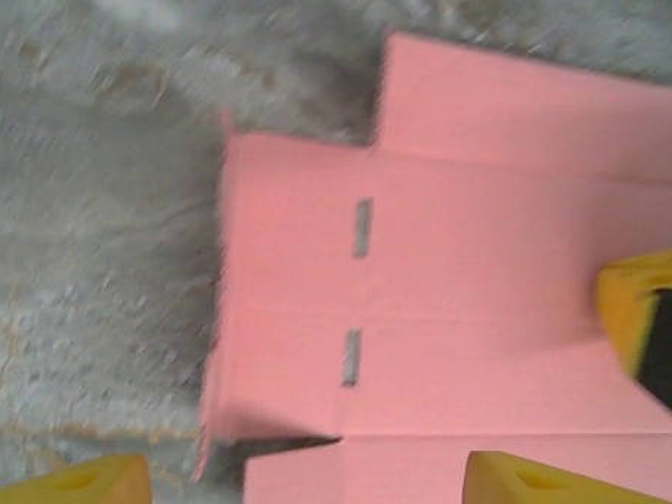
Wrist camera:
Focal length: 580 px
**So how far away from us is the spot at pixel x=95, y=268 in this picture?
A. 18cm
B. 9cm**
A

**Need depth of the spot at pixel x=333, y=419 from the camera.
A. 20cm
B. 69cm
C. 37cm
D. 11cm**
A

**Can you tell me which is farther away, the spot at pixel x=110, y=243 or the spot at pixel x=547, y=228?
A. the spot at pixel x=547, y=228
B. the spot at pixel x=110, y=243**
A

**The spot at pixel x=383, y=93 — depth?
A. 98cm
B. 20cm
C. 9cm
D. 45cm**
B

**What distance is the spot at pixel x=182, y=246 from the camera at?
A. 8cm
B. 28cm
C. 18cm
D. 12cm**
C

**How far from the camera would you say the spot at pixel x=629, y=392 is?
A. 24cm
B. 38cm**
A

